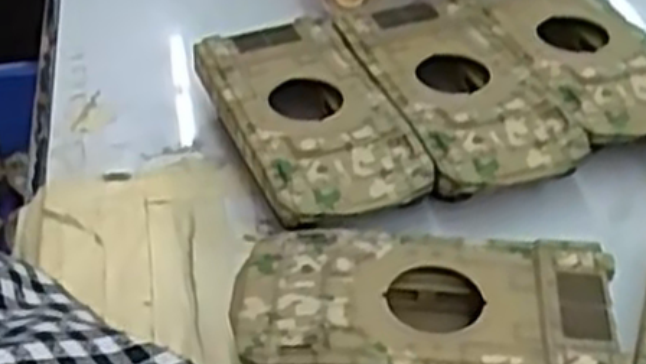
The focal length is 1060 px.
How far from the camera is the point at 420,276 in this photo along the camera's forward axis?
0.961ft

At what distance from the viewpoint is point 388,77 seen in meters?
0.360

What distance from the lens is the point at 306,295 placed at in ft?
0.926

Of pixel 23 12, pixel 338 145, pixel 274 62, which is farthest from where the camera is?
pixel 23 12

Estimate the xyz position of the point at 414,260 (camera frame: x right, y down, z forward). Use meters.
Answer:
(0.025, 0.021, 0.292)

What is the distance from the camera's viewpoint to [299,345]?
0.882ft

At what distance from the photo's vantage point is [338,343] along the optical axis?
0.268m

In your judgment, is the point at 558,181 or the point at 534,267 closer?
the point at 534,267

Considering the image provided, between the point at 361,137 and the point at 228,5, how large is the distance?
0.788 feet

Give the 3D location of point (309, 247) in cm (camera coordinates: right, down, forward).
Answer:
(-0.4, 1.8, 29.6)

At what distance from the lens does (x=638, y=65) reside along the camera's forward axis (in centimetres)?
36.7

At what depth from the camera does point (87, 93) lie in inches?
15.21

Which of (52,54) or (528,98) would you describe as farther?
(52,54)

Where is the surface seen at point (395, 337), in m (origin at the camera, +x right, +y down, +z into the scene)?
(0.018, 0.039, 0.269)

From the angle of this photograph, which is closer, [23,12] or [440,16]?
[440,16]

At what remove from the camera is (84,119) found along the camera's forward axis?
0.378 metres

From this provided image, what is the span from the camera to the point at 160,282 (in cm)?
31.0

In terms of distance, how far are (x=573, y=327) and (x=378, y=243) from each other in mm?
56

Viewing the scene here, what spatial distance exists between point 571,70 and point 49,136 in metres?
0.183

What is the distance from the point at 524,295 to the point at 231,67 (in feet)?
0.434

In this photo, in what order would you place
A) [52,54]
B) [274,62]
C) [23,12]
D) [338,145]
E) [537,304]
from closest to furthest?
1. [537,304]
2. [338,145]
3. [274,62]
4. [52,54]
5. [23,12]

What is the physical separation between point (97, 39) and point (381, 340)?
0.273 meters

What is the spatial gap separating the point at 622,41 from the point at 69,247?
0.200 meters
